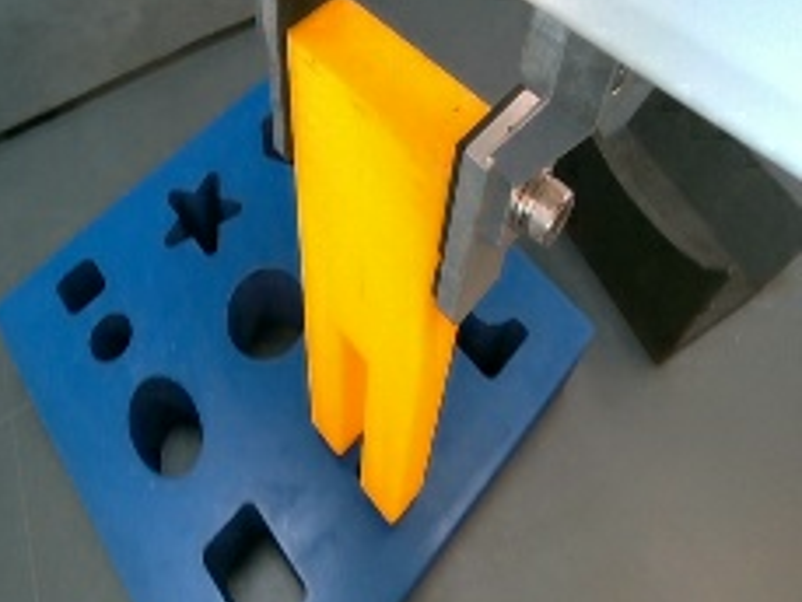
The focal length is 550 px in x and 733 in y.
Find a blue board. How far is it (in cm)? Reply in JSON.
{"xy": [173, 320], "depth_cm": 28.9}
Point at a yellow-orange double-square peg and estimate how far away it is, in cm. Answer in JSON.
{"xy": [376, 127], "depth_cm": 12.3}
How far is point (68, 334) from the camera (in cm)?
28.8
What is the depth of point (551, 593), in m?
0.277
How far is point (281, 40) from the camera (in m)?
0.136
